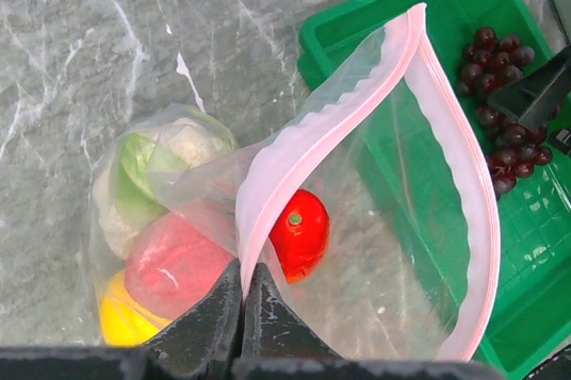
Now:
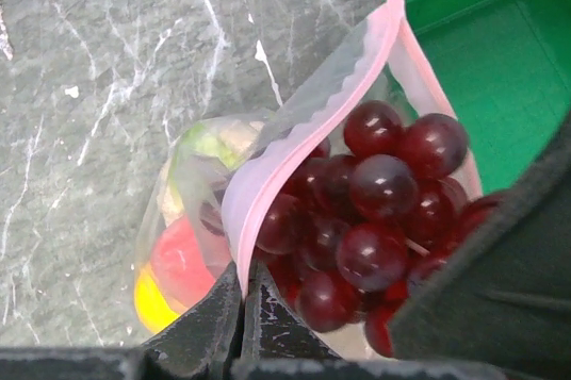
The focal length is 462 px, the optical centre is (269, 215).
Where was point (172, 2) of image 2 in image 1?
[80, 10]
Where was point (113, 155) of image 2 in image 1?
[26, 182]
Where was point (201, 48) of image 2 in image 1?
[118, 61]
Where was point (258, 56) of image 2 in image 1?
[179, 70]
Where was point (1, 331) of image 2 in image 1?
out of view
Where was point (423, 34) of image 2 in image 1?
[339, 48]
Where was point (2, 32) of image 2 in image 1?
out of view
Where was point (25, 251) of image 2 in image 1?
out of view
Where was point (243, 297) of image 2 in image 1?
on the gripper
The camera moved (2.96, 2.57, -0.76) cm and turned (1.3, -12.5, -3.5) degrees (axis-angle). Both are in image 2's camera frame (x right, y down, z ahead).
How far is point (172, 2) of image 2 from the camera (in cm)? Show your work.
Match in image 1: (80, 10)
Lens distortion: small
Without the rotation = (80, 10) rotated by (-1.3, 12.5, 3.5) degrees = (202, 26)
Parallax in x = 202 - 172 = 30 px
Pixels from centre = 202 - 269 = -67 px
Depth = (focal length · move right - pixels from centre · move ahead) / parallax = (462 · 2.96 - (-67) · (-0.76)) / 30 = (1367.52 - 50.92) / 30 = 1316.6 / 30 = 43.9 cm
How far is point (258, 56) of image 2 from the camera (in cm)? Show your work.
Match in image 1: (179, 70)
Lens distortion: small
Without the rotation = (179, 70) rotated by (-1.3, 12.5, 3.5) degrees = (290, 82)
Parallax in x = 290 - 258 = 32 px
Pixels from centre = 290 - 269 = 21 px
Depth = (focal length · move right - pixels from centre · move ahead) / parallax = (462 · 2.96 - 21 · (-0.76)) / 32 = (1367.52 - (-15.96)) / 32 = 1383.48 / 32 = 43.2 cm
